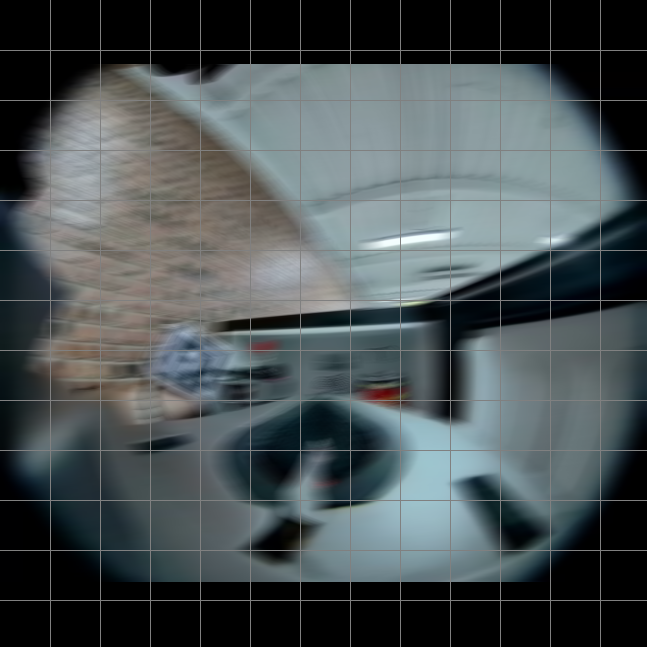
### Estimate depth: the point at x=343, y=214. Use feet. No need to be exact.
6

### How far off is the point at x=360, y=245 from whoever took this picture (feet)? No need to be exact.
8

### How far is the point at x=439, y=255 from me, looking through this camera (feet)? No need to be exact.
8

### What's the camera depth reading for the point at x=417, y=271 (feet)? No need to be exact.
11

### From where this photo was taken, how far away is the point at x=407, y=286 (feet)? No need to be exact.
11

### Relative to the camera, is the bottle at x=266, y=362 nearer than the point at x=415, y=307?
nope

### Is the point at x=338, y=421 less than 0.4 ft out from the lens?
yep

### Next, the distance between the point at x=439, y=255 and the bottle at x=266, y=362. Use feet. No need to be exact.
11

